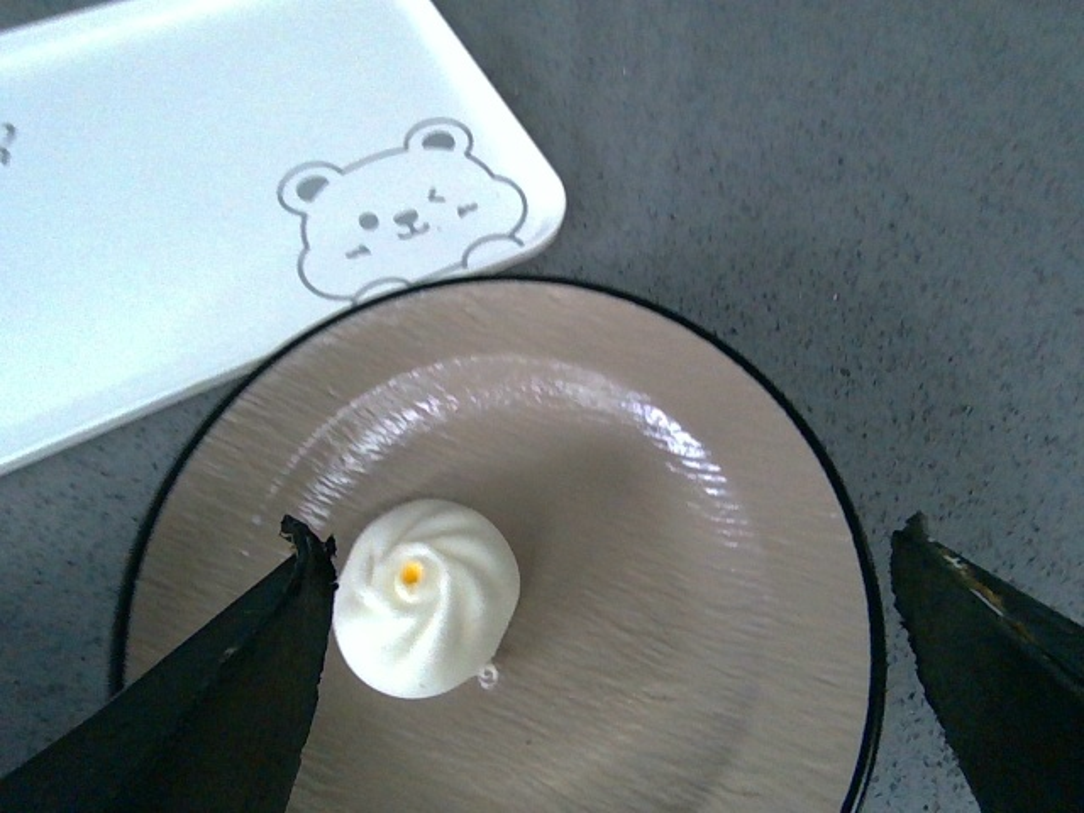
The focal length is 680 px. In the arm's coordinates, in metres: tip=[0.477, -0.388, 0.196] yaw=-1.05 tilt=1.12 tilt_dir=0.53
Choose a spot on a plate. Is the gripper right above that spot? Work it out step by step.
Plate: at (690, 659)
Where the gripper would land: (566, 708)
Offset right in the image: about 0.037 m
Offset up in the image: about 0.013 m
Image right, in the arm's axes = (cos(yaw), sin(yaw)) = (cos(-1.05), sin(-1.05)) = (0.498, -0.867)
Image up, in the arm's axes = (-sin(yaw), cos(yaw)) = (0.867, 0.498)
Move = offset right * image right + offset up * image up = 0.037 * (0.498, -0.867) + 0.013 * (0.867, 0.498) = (0.030, -0.026) m
New position = tip + move = (0.477, -0.388) + (0.030, -0.026) = (0.507, -0.414) m
Distance to move = sqrt(0.030^2 + (-0.026)^2) = 0.040 m
Lined up (within 0.02 m)? 0.040 >= 0.02, so no
